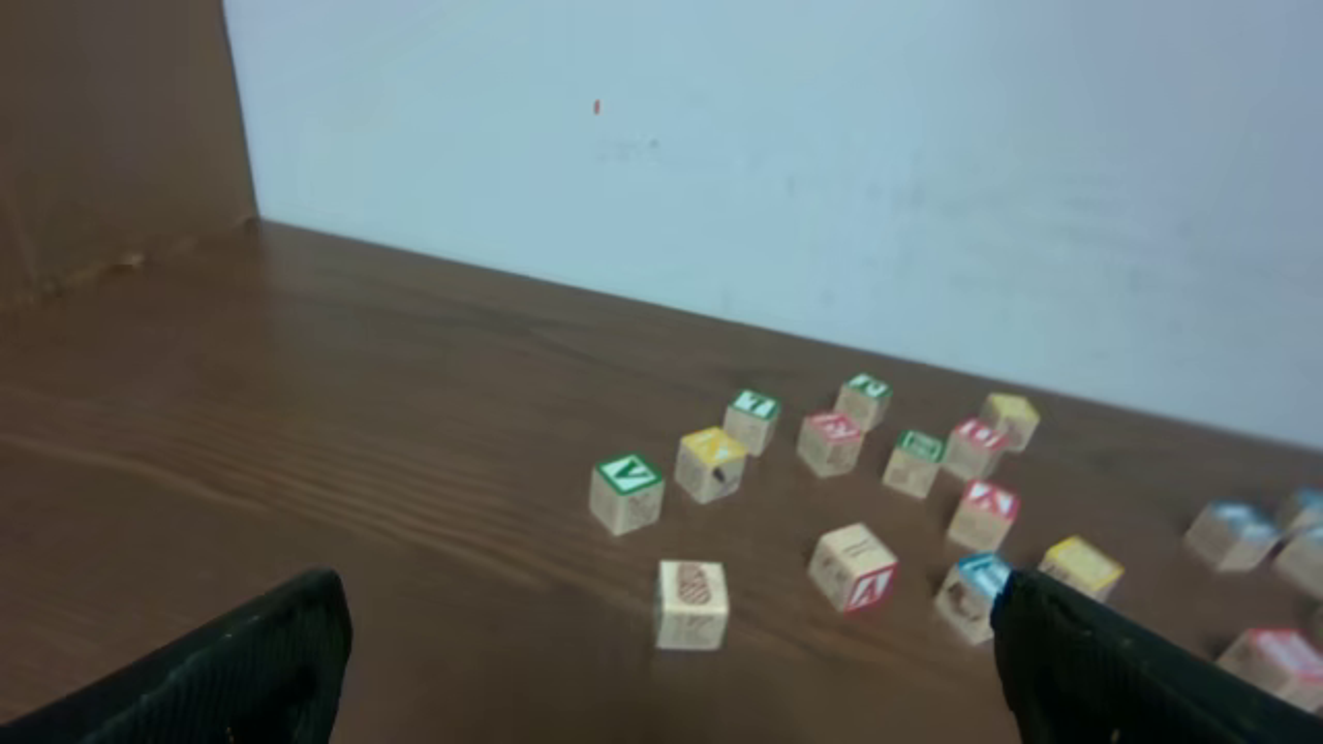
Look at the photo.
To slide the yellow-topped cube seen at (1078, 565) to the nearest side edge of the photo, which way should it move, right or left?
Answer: Right
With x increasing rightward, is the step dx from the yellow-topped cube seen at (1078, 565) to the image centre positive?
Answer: No
